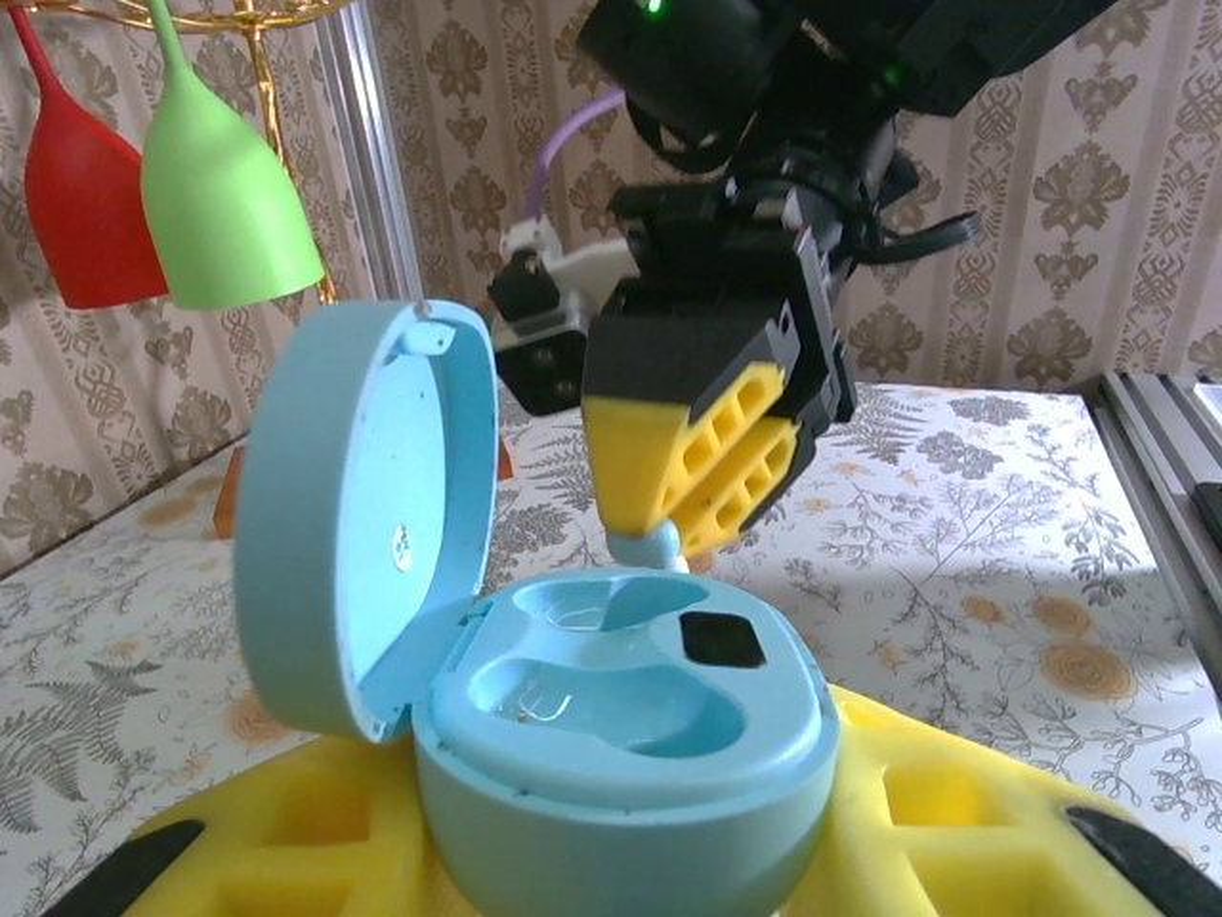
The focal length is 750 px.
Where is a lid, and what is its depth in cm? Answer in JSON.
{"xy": [363, 530], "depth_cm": 7.3}
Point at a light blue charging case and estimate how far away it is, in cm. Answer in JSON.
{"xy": [625, 730], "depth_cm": 6.5}
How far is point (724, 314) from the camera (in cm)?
21.5
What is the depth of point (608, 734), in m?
0.06
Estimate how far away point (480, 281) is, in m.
0.84
